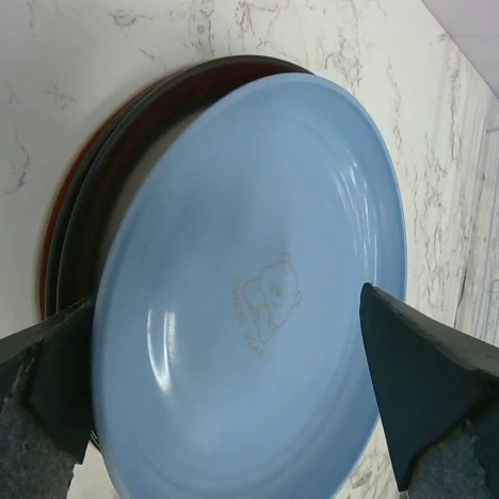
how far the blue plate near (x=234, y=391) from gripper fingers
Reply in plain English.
The Euclidean distance from the gripper fingertips to the blue plate near (x=234, y=391) is 6.7 cm.
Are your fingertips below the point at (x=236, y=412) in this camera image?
No.
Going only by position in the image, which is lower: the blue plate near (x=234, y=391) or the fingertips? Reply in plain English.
In the image, the blue plate near (x=234, y=391) appears lower than the fingertips.
